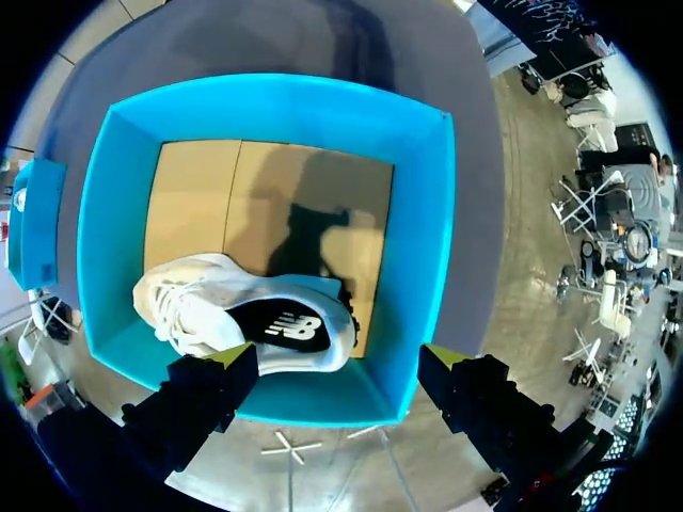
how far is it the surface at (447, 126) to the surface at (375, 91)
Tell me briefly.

Approximately 69 millimeters.

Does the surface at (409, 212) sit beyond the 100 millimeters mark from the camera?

Yes.

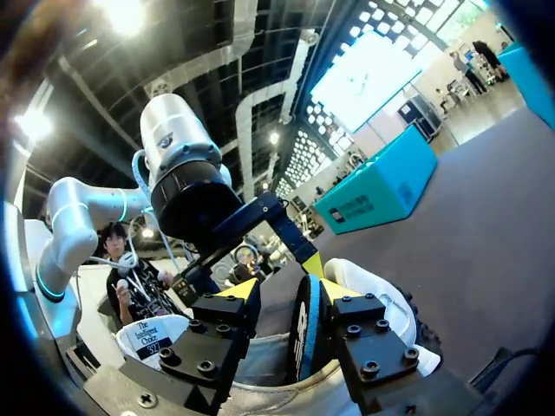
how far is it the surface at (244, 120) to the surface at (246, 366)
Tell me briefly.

Approximately 6372 millimeters.

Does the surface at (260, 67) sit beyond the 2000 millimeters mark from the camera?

Yes.

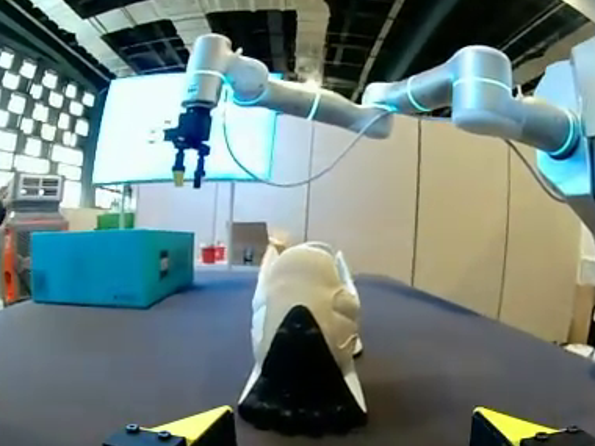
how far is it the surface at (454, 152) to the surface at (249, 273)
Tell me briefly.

Approximately 1943 millimeters.

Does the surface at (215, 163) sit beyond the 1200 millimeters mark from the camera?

Yes.

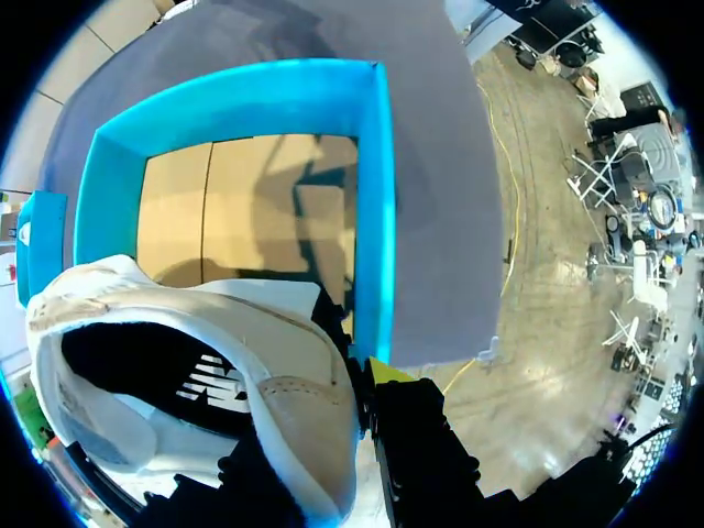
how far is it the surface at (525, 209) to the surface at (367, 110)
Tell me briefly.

Approximately 1483 millimeters.

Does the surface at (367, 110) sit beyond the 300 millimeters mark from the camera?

No.

